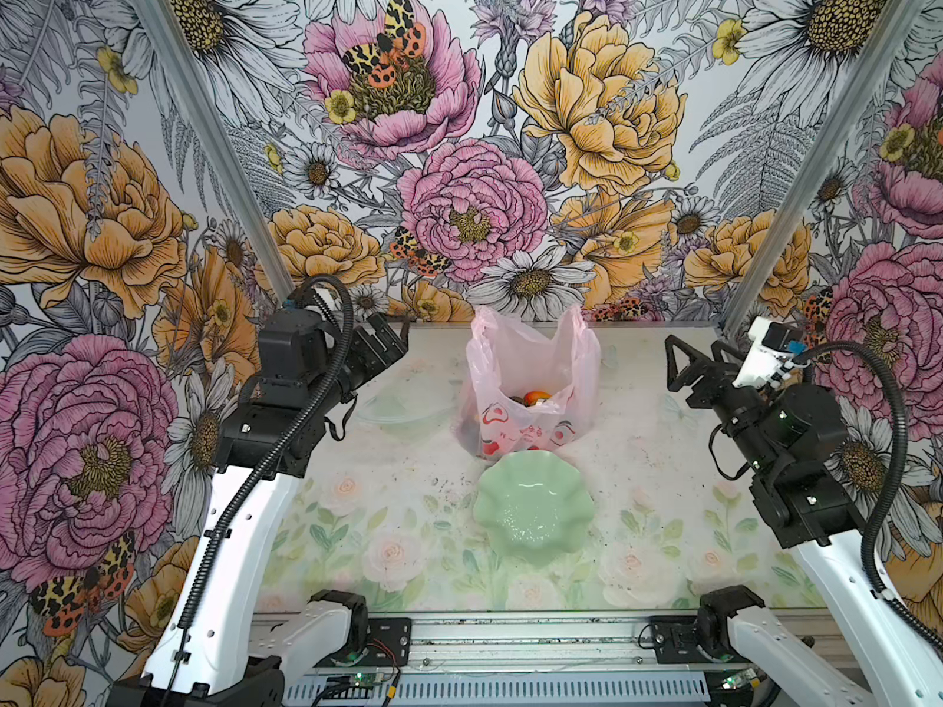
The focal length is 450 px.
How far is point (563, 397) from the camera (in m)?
0.810
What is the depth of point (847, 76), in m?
0.827
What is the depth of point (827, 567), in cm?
45.2
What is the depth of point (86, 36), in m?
0.621
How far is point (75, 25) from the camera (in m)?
0.607
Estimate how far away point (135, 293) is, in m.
0.700
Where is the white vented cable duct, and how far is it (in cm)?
(297, 687), 71.4 cm
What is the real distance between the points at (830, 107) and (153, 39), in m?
1.218
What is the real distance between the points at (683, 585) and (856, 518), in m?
0.424
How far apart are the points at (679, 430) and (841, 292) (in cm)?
42.1
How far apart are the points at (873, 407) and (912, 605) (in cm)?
32.7
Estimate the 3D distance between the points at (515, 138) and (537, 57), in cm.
14.5
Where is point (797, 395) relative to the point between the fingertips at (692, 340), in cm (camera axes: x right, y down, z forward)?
3.5, 7.0, -17.8
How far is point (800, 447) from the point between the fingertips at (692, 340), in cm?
22.5
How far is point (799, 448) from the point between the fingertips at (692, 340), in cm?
22.6
